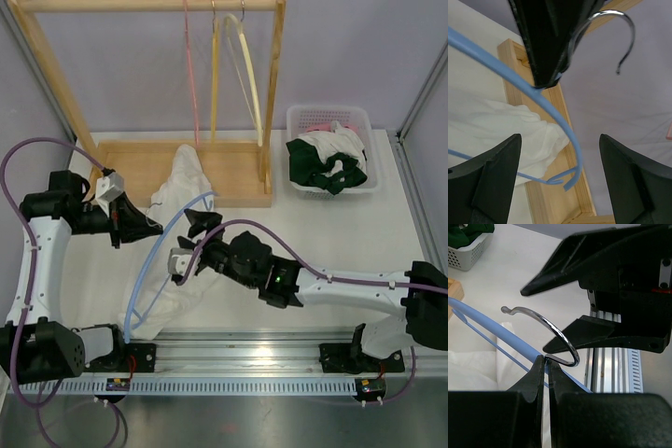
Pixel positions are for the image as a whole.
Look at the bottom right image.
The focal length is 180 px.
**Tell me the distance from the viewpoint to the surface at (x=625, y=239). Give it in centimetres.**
13.9 cm.

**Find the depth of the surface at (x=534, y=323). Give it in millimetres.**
I'd say 504 mm.

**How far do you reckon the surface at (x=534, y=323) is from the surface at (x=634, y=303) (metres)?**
~0.350 m

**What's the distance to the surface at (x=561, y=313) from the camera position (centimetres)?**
54.9 cm or so.

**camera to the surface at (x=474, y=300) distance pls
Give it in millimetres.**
Somewhere near 494 mm.

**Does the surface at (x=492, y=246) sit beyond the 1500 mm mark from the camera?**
no

